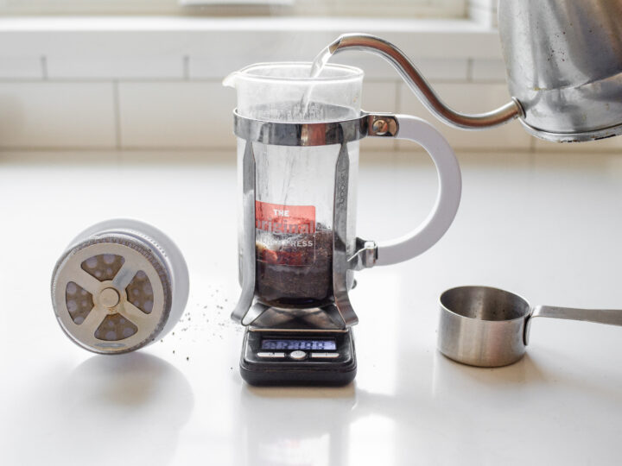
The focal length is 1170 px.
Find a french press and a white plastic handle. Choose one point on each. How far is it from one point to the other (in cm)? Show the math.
French press: at (314, 202), depth ≈ 71.1 cm
White plastic handle: at (443, 196), depth ≈ 71.5 cm
Offset across the image ≈ 7.9 cm
Depth offset = 71.5 - 71.1 = 0.4 cm
Distance = √(offset across the image² + depth offset²) = √(7.9² + 0.4²) = 7.9 cm
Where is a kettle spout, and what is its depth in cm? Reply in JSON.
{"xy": [424, 85], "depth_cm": 71.2}
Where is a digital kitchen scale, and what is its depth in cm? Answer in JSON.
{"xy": [297, 349], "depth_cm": 69.3}
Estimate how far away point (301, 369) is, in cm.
68.1
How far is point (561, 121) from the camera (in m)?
0.713
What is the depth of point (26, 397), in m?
0.680
